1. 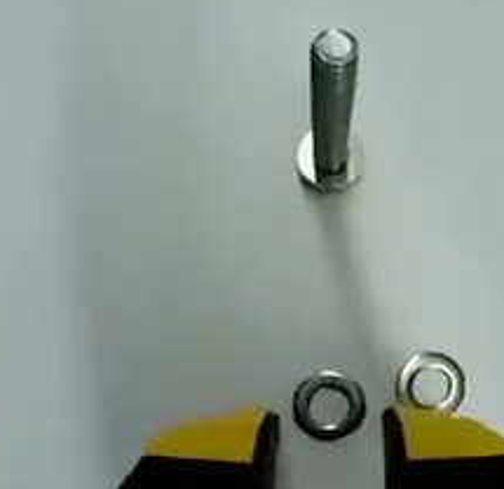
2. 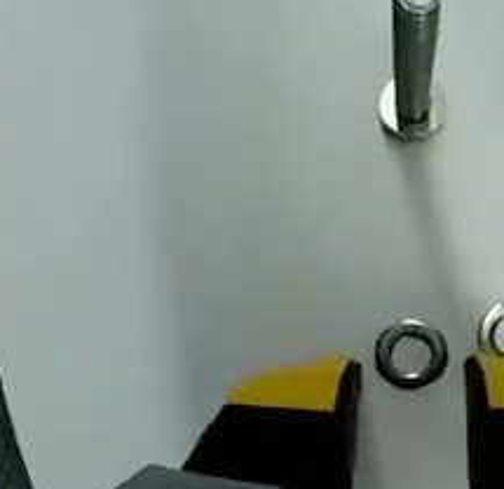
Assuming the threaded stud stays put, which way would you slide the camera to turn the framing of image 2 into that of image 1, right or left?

right

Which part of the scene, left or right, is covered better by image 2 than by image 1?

left

